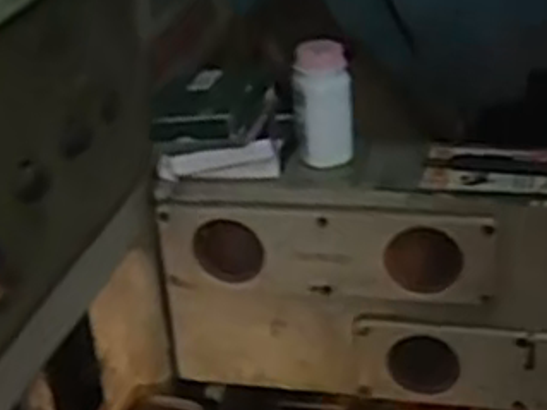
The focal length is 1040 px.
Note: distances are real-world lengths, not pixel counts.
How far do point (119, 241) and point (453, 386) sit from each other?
26.1 centimetres

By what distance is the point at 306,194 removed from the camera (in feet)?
2.301

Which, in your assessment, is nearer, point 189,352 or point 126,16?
point 126,16

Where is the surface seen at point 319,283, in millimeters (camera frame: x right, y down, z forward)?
(32, 55, 720)

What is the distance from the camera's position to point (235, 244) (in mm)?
725

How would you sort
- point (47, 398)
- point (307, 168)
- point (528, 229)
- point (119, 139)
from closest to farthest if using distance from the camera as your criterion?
point (119, 139)
point (528, 229)
point (307, 168)
point (47, 398)

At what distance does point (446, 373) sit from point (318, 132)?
0.195 meters

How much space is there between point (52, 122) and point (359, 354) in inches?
15.29

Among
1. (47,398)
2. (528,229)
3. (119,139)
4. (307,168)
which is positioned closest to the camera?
(119,139)

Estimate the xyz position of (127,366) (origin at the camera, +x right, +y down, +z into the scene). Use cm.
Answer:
(-10.9, 12.1, 78.0)

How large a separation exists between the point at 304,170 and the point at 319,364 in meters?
0.146

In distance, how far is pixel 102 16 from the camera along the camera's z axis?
17.96 inches

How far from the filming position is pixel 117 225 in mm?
730

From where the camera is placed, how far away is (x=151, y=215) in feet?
2.402

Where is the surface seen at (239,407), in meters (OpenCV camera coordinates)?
(-0.031, 0.181, 0.924)

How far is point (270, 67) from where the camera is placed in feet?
2.555

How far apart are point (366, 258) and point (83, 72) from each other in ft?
1.006

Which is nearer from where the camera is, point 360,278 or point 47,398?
point 360,278

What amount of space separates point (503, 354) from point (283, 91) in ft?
0.808

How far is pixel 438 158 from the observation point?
0.725 metres

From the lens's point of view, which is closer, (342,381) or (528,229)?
(528,229)

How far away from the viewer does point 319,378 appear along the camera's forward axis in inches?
30.51

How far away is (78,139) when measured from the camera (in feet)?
1.423
